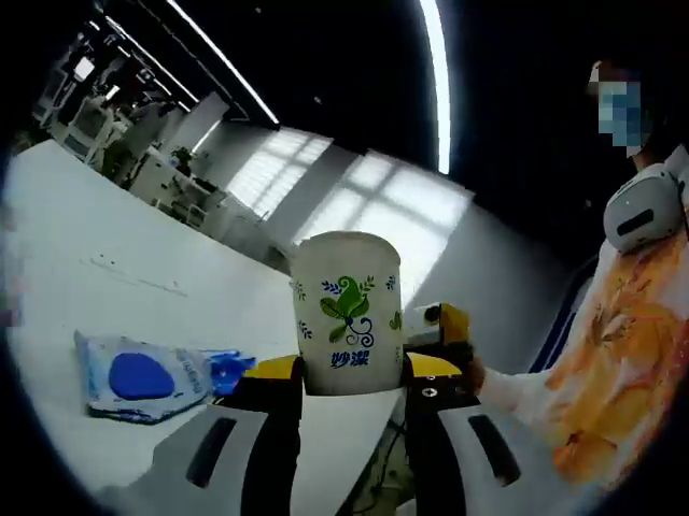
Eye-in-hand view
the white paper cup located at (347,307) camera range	0.095m
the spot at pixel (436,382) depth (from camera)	0.078m
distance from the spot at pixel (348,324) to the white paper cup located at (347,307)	0.007m
